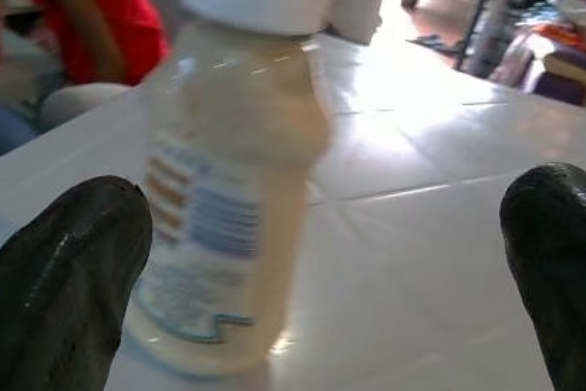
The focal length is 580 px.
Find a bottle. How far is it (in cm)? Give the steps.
Location: (241, 130)
Edge pixels: (150, 148), (314, 162)
Size in pixels = √((314 - 150)² + (162 - 148)²) = 165 px
Real size ≈ 4.9 cm
Distance = focal length × real size / size in pixels = 580 × 4.9 / 165 = 17.2 cm
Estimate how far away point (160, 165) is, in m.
0.17
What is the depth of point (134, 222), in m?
0.10
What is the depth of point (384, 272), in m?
0.28
